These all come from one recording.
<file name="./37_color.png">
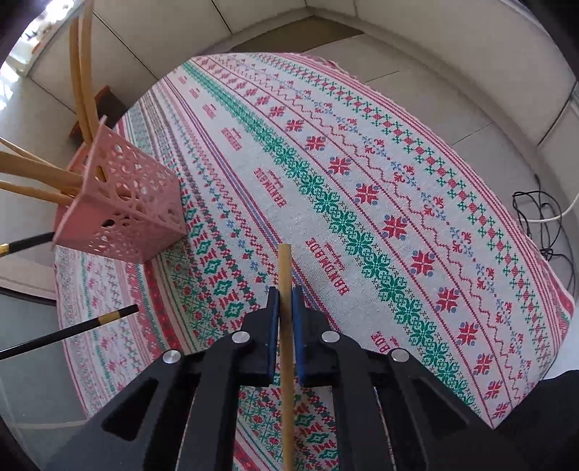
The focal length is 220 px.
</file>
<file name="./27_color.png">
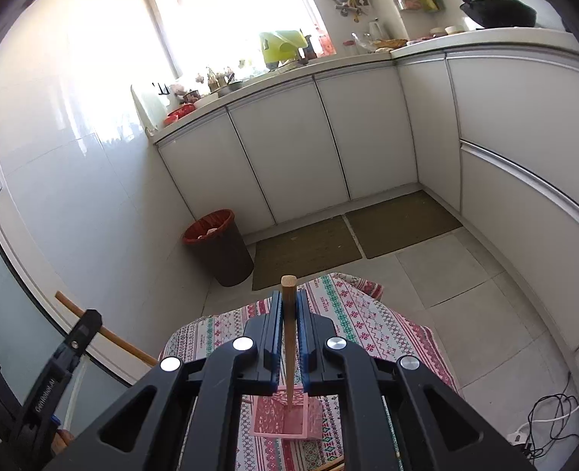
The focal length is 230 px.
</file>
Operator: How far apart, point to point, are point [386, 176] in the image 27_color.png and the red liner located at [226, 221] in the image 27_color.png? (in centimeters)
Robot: The distance is about 80.2 centimeters.
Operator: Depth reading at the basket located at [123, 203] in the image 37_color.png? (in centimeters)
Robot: Maybe 11.0 centimeters.
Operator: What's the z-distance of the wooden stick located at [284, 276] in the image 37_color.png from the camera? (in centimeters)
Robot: I'd say 11.7 centimeters.
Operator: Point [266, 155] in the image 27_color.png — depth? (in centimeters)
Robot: About 102.2 centimeters.
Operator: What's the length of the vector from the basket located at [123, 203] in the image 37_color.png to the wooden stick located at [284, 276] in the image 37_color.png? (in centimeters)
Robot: My estimate is 10.8 centimeters.
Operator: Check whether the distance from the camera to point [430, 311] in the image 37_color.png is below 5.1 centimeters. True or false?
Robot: false
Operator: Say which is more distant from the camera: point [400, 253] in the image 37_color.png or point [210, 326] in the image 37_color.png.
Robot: Point [210, 326] in the image 37_color.png sits farther back.
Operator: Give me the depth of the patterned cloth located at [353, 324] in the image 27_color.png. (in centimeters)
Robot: I'd say 42.0 centimeters.
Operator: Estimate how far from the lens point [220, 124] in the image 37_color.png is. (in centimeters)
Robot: Its depth is about 19.9 centimeters.
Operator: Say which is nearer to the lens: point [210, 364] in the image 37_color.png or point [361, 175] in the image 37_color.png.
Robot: Point [210, 364] in the image 37_color.png is closer to the camera.
